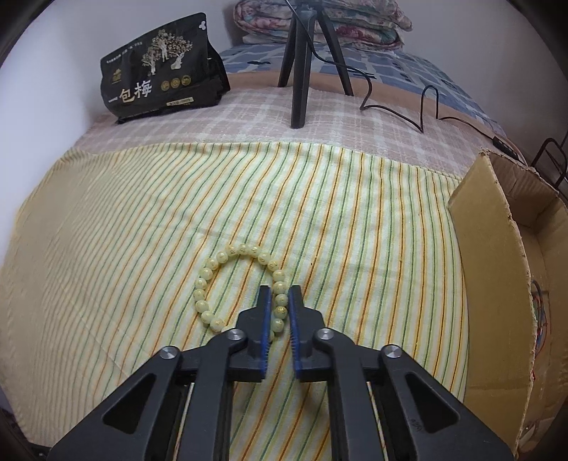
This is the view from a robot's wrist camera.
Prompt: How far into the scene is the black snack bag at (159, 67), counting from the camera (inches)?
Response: Roughly 8.6 inches from the viewpoint.

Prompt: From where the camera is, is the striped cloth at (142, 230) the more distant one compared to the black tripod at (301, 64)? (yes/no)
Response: no

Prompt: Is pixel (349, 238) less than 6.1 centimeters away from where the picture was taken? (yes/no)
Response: no

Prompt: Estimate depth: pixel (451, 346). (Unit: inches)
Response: Somewhere near 3.6 inches.

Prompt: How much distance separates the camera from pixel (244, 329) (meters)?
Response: Depth: 0.084 meters.

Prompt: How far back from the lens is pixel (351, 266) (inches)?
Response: Maybe 5.0 inches.

